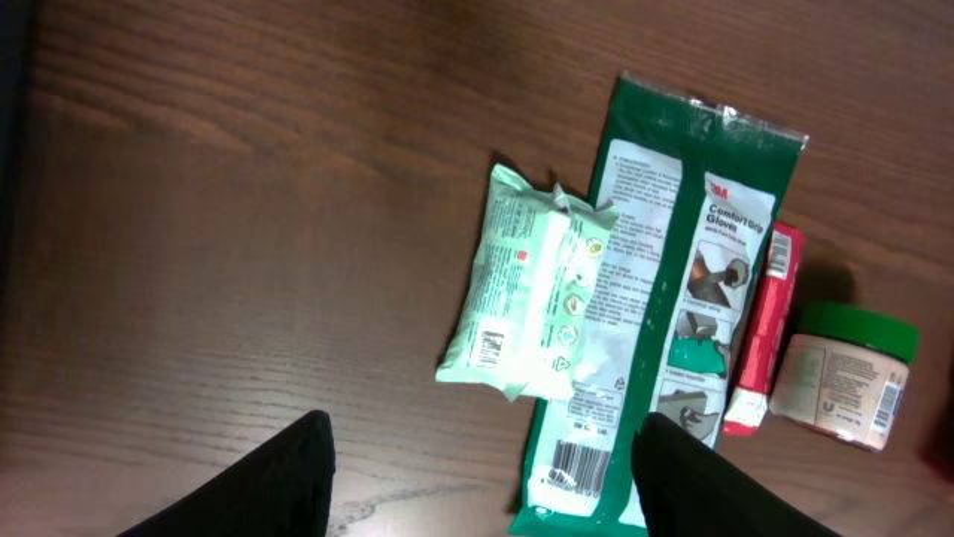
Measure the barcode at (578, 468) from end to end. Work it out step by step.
Actual span ≈ 3.6 cm
Opposite edges: (552, 463), (605, 475)
Span in the image = √((605 − 552)² + (475 − 463)²) = 54 px
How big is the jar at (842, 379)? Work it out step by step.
Actual span ≈ 8.1 cm
Opposite edges: (824, 433), (865, 311)
Span in the image = √((865 − 824)² + (433 − 311)²) = 129 px
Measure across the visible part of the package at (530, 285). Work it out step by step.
Actual span ≈ 12.6 cm
Opposite edges: (502, 390), (558, 186)
Span in the image = √((558 − 502)² + (390 − 186)²) = 212 px
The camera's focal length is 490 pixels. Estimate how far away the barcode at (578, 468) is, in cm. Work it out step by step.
Depth = focal length × actual span ÷ span in the image = 490 × 3.6 ÷ 54 = 32.7 cm
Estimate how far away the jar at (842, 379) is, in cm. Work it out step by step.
Depth = focal length × actual span ÷ span in the image = 490 × 8.1 ÷ 129 = 30.8 cm
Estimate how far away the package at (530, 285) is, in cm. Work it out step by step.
Depth = focal length × actual span ÷ span in the image = 490 × 12.6 ÷ 212 = 29.1 cm
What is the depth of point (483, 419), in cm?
30.7
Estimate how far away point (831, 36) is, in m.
0.360
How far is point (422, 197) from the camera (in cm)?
29.3
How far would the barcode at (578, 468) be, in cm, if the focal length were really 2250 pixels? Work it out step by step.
Depth = focal length × actual span ÷ span in the image = 2250 × 3.6 ÷ 54 = 150.0 cm
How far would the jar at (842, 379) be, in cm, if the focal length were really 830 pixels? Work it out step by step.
Depth = focal length × actual span ÷ span in the image = 830 × 8.1 ÷ 129 = 52.1 cm
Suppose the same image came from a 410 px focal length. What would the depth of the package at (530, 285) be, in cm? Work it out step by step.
Depth = focal length × actual span ÷ span in the image = 410 × 12.6 ÷ 212 = 24.4 cm
